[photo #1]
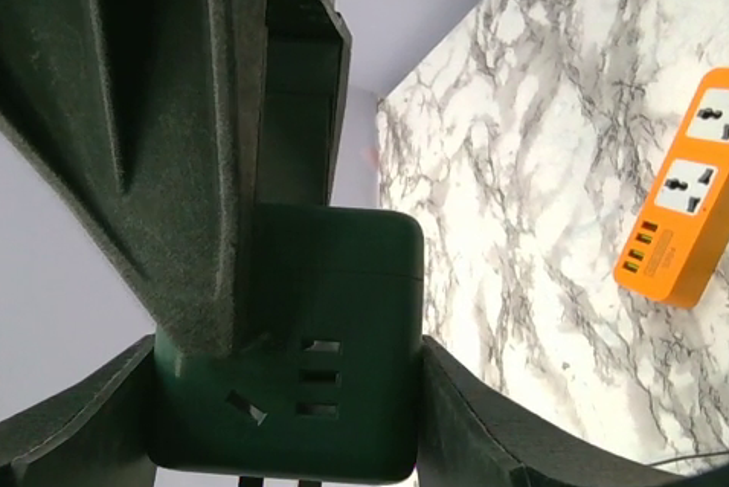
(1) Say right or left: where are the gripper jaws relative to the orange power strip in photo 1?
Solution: left
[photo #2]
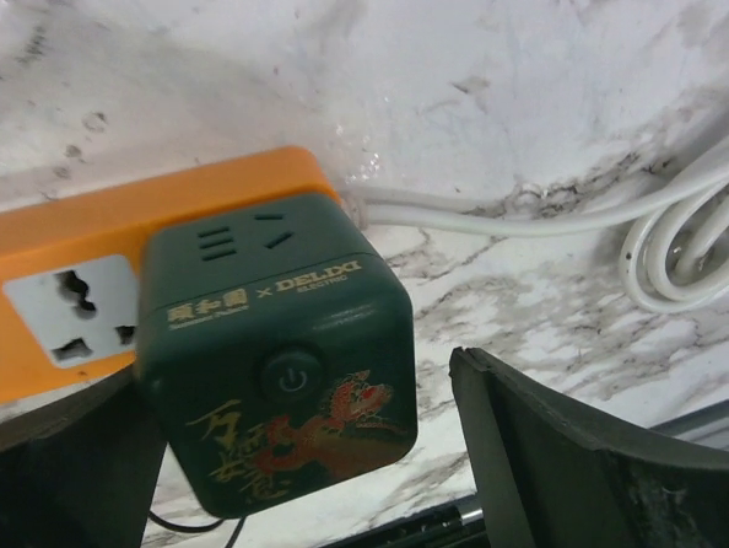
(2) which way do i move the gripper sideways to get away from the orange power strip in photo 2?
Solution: right
